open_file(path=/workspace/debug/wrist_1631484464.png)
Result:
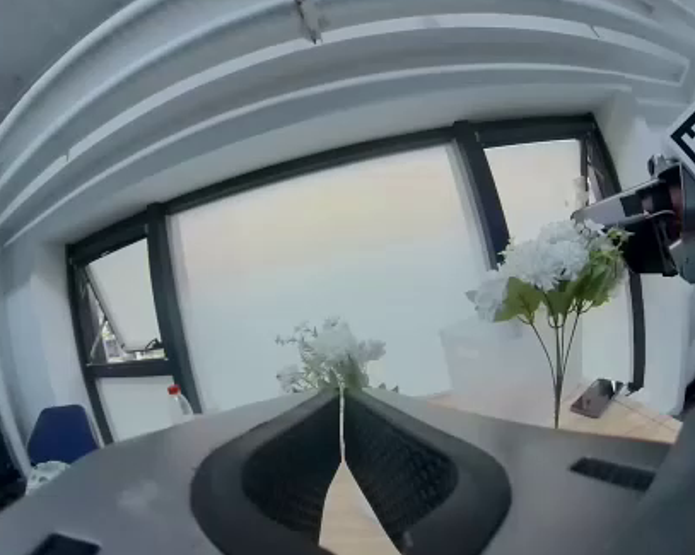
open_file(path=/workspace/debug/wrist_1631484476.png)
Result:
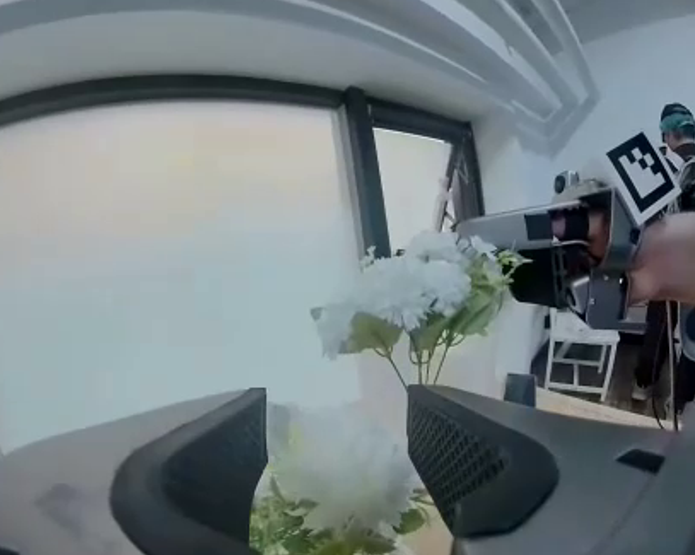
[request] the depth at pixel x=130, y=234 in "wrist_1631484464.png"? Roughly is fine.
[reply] about 114 cm
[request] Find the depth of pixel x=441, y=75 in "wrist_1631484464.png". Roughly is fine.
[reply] about 80 cm
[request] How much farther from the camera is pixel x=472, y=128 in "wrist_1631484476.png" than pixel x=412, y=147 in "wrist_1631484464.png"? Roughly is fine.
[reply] 24 cm
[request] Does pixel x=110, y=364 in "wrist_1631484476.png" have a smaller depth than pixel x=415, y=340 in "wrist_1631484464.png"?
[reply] yes
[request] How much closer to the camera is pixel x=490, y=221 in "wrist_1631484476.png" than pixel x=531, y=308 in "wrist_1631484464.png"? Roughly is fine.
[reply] 4 cm
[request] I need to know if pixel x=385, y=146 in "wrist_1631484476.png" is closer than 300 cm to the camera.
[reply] yes
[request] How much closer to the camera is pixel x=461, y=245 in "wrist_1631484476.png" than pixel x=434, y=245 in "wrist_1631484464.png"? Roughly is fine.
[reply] 95 cm
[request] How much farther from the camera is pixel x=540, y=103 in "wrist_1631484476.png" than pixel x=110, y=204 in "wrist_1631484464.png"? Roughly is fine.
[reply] 47 cm
